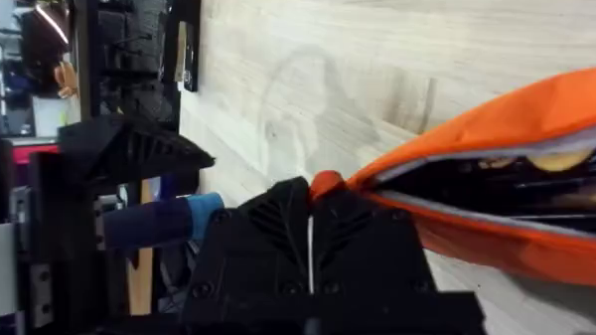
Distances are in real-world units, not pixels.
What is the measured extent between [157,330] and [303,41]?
316 mm

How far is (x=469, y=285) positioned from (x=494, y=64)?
15.9 centimetres

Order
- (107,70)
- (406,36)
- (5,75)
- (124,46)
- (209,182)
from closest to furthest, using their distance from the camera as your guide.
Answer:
1. (406,36)
2. (209,182)
3. (5,75)
4. (107,70)
5. (124,46)

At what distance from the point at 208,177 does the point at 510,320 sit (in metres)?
0.54

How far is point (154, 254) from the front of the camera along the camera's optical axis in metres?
1.50

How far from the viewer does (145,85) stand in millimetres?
4409

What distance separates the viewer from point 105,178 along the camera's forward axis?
9.71 inches

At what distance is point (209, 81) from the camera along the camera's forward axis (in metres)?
0.64

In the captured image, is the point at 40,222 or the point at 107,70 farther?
the point at 107,70

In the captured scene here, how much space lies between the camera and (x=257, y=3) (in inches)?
18.94

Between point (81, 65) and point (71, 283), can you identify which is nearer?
point (71, 283)

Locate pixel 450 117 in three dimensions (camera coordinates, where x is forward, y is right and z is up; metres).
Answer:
(0.267, 0.113, 0.037)

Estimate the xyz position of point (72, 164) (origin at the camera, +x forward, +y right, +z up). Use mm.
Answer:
(244, -149, 2)

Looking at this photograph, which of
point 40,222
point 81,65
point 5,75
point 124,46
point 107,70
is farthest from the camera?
point 124,46

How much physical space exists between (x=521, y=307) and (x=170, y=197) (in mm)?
595

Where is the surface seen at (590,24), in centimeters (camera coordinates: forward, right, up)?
(19.3, 16.0, 7.9)

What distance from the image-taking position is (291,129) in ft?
1.45

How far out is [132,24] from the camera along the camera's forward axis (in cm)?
481.3

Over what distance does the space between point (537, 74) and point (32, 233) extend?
326mm

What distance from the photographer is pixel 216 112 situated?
0.63 m

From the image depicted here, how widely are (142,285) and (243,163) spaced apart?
4.380ft

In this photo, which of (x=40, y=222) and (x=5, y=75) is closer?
(x=40, y=222)

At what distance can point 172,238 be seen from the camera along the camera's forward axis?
0.58m
